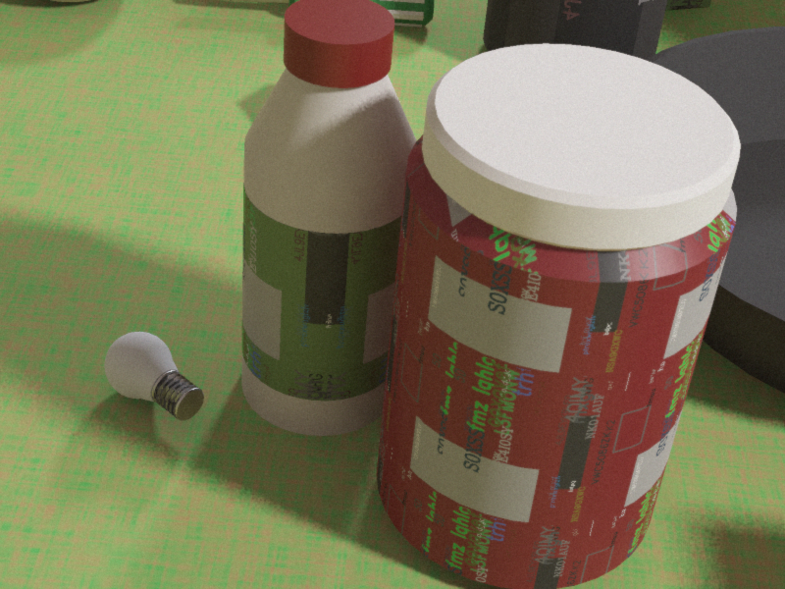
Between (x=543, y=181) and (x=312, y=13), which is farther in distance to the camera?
(x=312, y=13)

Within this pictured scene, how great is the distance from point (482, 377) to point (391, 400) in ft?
0.154

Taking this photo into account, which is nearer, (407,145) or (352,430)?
(407,145)

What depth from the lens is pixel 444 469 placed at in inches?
13.88

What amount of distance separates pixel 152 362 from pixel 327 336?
0.195ft

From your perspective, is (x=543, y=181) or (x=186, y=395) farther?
(x=186, y=395)

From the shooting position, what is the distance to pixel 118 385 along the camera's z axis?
1.365ft

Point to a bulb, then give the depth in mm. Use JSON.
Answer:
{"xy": [151, 374], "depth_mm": 412}

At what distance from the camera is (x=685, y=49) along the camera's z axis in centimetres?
55.8

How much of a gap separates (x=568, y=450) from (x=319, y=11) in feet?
0.447

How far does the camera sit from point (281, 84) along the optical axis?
368 millimetres

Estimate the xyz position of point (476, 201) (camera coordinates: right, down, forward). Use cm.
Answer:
(1.9, -2.1, 30.7)

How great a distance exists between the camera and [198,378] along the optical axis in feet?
1.433

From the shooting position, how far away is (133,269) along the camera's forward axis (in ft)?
1.577

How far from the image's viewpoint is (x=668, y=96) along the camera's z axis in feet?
1.097

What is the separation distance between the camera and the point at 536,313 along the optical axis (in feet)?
1.019

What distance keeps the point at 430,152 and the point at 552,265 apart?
0.138ft

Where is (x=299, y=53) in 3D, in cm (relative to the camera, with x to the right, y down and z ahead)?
(-2.5, -6.4, 35.4)

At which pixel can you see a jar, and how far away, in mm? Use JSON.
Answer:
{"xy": [549, 308], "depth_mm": 309}
